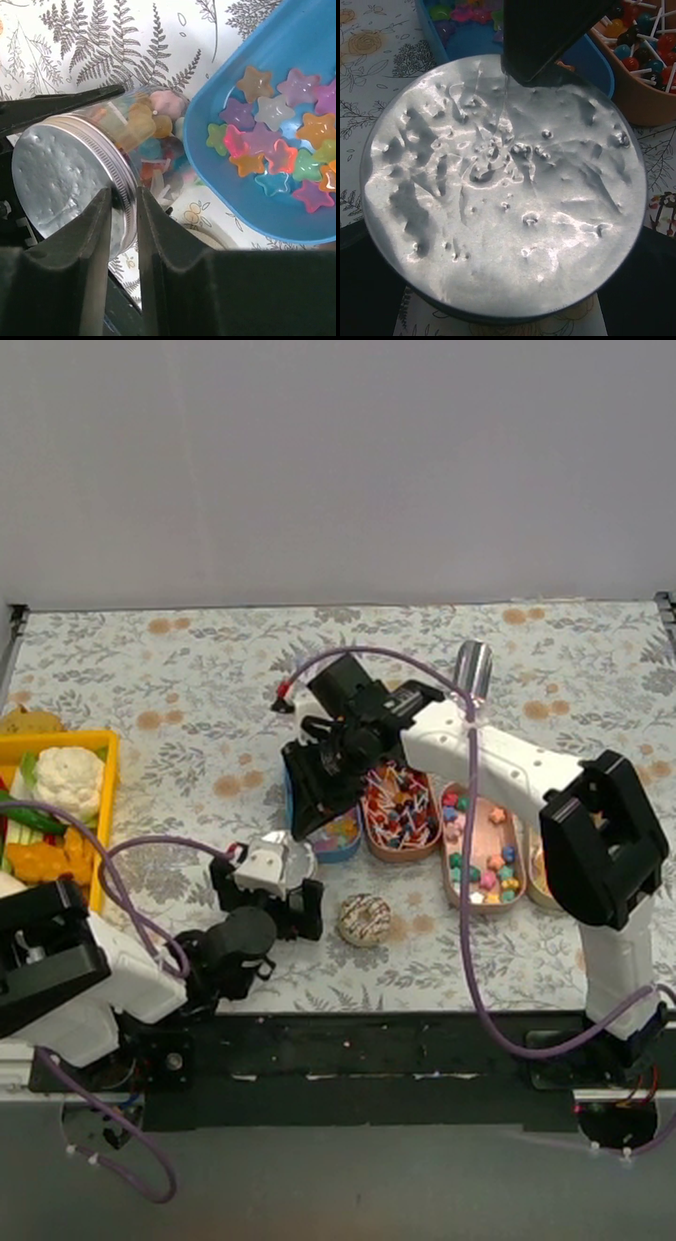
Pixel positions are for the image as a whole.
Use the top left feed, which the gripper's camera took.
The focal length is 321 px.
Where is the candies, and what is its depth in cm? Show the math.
Pixel: (320, 127)
Edges: (319, 116), (319, 148)
Apparent size = 148 − 116 = 32 px
Real size ≈ 1.8 cm
Distance = focal length × real size / apparent size = 321 × 1.8 / 32 = 18.1 cm
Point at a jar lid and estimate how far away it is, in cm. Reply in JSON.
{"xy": [62, 189], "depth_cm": 16.8}
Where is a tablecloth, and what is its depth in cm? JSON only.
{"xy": [111, 27], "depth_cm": 23.4}
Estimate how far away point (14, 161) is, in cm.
18.5
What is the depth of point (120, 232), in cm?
15.5
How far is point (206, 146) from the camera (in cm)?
20.1
